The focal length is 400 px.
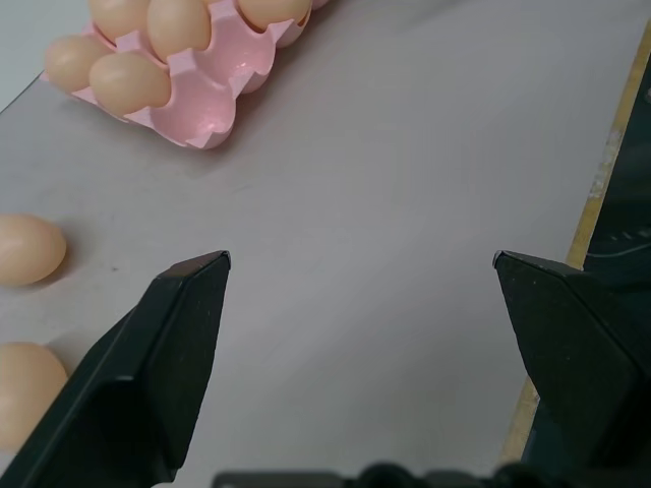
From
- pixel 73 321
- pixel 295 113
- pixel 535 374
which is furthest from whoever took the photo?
pixel 295 113

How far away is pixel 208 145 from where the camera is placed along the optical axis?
229 mm

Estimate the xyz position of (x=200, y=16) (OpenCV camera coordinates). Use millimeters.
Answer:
(-77, -142, 244)

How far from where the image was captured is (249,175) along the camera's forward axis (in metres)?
0.24

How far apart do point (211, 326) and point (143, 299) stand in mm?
19

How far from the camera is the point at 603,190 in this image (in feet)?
0.73

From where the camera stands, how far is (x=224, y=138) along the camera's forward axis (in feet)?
0.78

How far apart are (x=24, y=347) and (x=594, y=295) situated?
230 mm

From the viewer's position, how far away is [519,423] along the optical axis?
178 mm

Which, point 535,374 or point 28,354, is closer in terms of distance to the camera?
point 535,374

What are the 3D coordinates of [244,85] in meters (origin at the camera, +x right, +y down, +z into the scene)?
(-0.047, -0.093, 0.231)

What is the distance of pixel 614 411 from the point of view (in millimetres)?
62

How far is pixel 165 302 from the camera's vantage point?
7.0 centimetres

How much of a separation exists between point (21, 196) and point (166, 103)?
4.58 inches

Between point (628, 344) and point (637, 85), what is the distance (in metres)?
0.27

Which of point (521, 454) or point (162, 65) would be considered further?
point (162, 65)

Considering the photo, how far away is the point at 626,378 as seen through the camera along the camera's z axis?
60 millimetres

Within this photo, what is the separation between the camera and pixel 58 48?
0.24m

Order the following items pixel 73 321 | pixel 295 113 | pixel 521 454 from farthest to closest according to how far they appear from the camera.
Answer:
pixel 295 113 → pixel 73 321 → pixel 521 454

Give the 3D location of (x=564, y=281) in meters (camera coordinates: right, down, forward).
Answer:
(0.047, 0.007, 0.077)

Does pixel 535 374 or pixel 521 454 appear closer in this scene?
pixel 535 374

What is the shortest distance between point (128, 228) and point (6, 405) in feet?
0.34

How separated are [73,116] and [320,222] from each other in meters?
0.20
